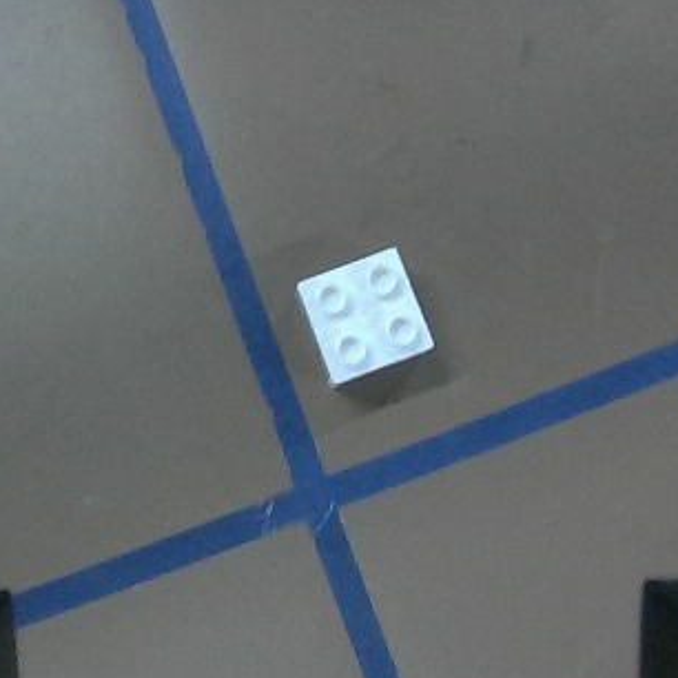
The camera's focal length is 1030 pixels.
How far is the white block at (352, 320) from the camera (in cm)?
29.8
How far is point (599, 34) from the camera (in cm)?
33.4
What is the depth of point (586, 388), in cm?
31.5
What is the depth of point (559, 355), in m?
0.317
